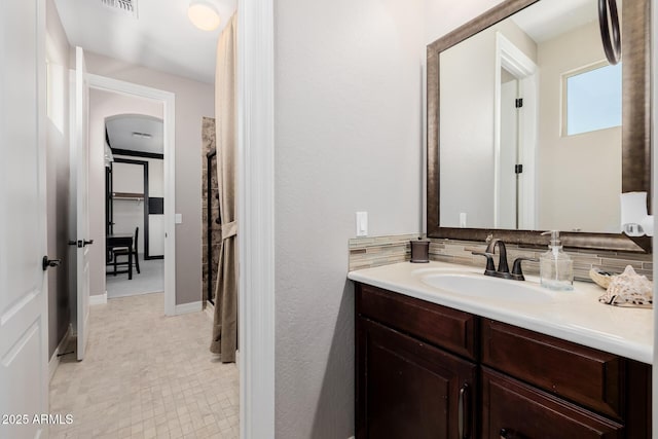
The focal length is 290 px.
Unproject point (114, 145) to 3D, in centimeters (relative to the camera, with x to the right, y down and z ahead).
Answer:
(-490, -169, 653)

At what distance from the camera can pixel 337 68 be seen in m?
1.28

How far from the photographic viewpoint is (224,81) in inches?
78.5

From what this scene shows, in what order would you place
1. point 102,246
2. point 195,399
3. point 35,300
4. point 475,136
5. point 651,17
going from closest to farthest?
point 651,17 → point 35,300 → point 475,136 → point 195,399 → point 102,246

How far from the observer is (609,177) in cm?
103

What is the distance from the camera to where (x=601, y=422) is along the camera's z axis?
633 millimetres

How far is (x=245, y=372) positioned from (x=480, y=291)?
103 centimetres

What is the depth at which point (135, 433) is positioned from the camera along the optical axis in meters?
1.47

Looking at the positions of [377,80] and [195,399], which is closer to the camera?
[377,80]

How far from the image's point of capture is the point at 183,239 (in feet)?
10.7

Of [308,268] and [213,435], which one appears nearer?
[308,268]

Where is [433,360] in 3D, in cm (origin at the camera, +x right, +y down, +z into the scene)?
(35, 48, 97)

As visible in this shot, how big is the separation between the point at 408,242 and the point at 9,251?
62.8 inches

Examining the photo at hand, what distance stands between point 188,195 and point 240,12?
8.56 ft

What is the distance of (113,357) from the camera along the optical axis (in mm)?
2232

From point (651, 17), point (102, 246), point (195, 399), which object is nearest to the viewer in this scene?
point (651, 17)

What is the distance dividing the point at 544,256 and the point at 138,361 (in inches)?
106

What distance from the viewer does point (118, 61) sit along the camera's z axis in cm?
290

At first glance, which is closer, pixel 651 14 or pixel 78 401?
pixel 651 14

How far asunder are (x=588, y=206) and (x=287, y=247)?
3.83 feet

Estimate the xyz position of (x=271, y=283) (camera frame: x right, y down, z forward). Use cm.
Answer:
(-22, 25, 111)

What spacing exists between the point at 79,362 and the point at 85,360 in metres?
0.04

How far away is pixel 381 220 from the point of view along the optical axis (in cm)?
146
